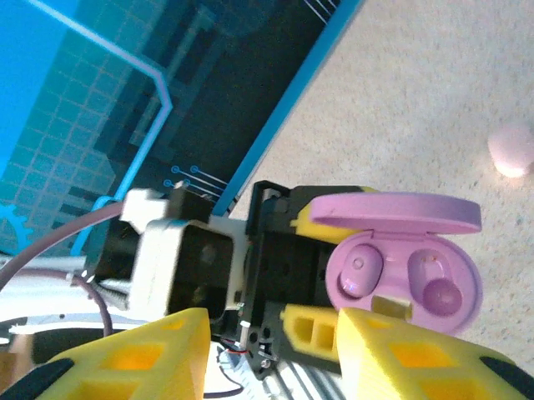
What would a ruler say the earbud at (364, 262) is, lengthwise, in inches? Leave out the unit. -> 0.9
Before the grasp: does the earbud at (364, 262) fit within a 1 inch grip aperture? Answer yes or no. -> Yes
